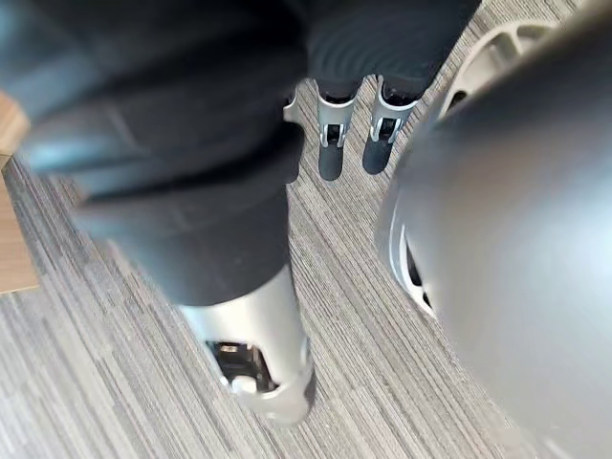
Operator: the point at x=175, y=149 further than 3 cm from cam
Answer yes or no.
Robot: Yes
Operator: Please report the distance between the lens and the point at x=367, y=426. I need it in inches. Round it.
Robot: About 24 in.
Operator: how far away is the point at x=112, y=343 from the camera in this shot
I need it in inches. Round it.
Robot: Depth: 34 in.
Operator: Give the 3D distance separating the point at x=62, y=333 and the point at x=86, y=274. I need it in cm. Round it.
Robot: Best guess: 25 cm.
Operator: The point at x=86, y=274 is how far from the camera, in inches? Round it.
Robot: About 35 in from the camera.
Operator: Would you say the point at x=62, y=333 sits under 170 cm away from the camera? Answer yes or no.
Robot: Yes
